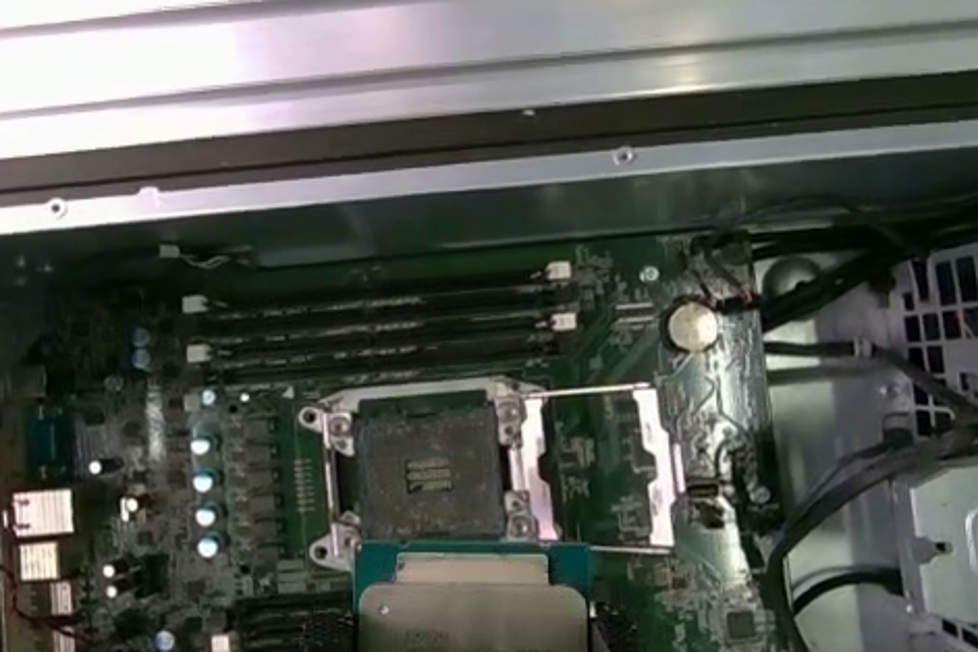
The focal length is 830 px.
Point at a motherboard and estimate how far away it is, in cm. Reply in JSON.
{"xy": [235, 420], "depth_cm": 34.2}
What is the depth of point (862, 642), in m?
0.345
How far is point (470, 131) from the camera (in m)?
0.197
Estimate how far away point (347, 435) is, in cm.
33.6
